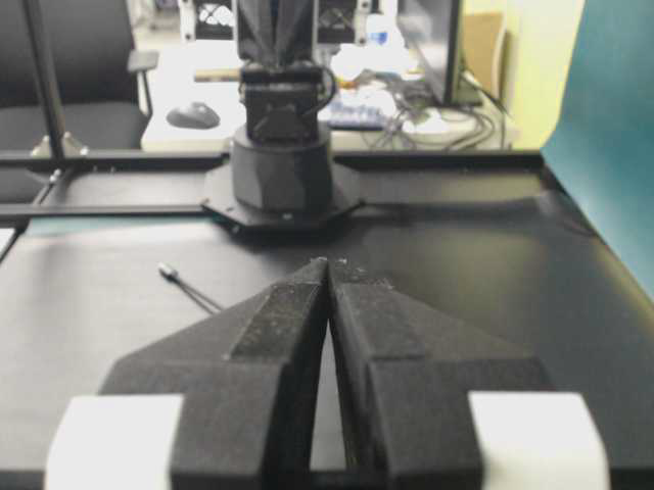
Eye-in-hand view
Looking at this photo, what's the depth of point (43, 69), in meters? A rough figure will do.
~0.78 m
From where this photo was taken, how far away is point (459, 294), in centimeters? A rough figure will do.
~59 cm
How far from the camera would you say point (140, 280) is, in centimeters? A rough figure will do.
~60 cm
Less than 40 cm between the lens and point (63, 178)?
No
